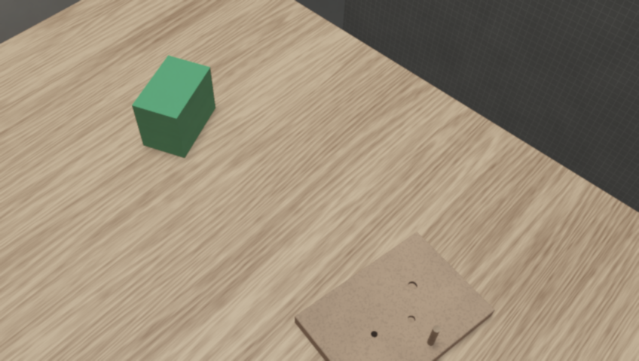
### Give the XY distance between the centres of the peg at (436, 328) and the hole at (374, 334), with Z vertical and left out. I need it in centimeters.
around 4cm

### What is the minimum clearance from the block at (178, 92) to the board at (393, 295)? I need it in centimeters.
around 17cm

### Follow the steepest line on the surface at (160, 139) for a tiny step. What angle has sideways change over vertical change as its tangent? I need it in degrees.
around 0 degrees

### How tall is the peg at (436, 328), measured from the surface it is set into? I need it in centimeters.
around 2cm

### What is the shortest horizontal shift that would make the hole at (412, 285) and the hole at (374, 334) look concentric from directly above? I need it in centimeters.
around 5cm

